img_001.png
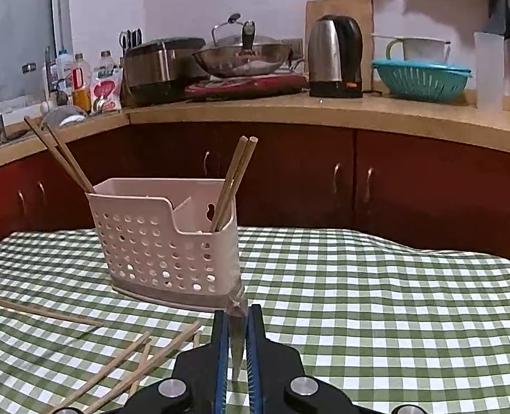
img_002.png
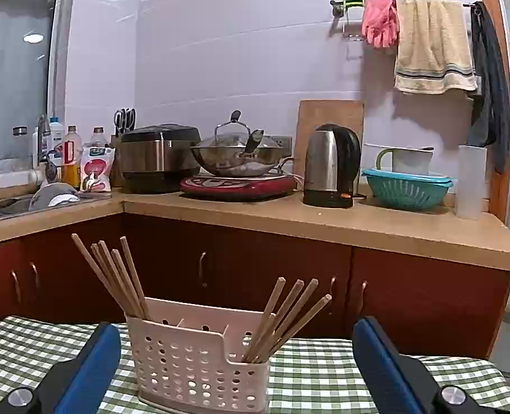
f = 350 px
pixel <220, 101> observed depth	149.0 centimetres
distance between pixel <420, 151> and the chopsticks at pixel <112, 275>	90.7 centimetres
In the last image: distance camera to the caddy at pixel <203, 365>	37.5 centimetres
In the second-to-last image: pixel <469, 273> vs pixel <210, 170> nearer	pixel <469, 273>
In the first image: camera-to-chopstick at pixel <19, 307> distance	38.2 centimetres
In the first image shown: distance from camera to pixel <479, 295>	37.6 centimetres
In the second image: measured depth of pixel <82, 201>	101.8 centimetres
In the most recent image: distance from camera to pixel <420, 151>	93.9 centimetres
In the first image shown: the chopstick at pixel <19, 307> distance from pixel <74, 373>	16.4 centimetres
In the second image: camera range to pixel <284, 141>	136.3 centimetres
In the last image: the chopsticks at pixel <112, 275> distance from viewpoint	36.9 centimetres
